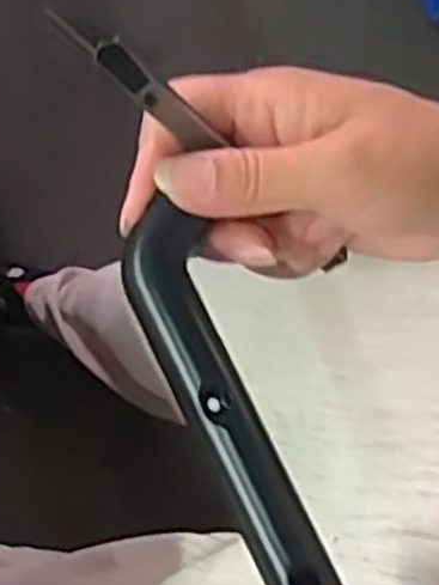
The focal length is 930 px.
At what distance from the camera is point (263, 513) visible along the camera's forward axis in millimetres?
296

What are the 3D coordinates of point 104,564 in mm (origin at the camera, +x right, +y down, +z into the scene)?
(-77, 183, 614)

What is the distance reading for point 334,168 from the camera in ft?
0.965

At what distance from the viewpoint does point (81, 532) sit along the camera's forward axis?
3.736 ft

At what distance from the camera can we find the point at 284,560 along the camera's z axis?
291 mm

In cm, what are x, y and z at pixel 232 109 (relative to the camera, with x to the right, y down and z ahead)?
(0.4, -6.2, 31.9)

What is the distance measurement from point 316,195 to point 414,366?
216 mm

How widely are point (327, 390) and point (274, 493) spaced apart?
226 mm

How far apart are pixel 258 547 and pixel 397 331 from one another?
9.23 inches

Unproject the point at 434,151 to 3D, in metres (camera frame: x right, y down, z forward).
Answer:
(0.067, -0.044, 0.302)

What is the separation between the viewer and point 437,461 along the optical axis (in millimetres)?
437

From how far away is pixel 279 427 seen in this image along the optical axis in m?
0.562

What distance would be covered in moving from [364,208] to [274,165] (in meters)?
0.031

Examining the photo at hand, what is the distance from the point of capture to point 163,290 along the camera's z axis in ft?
1.025

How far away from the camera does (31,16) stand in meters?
1.336

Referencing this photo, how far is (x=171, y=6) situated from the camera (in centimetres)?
137.3
